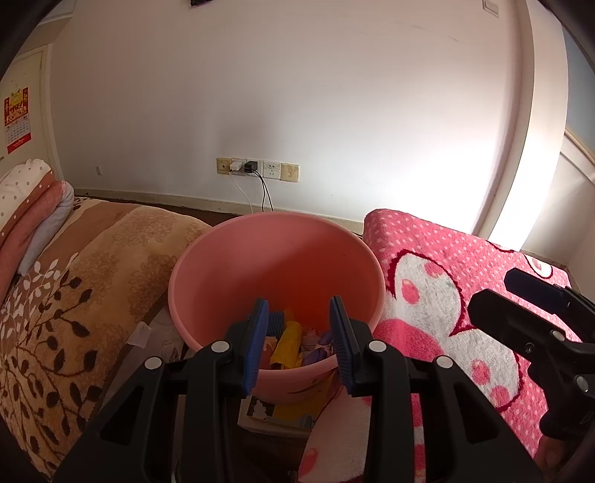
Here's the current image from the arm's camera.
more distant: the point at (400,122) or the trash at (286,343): The point at (400,122)
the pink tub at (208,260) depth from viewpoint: 27 cm
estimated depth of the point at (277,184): 109 cm
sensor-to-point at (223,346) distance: 8 cm
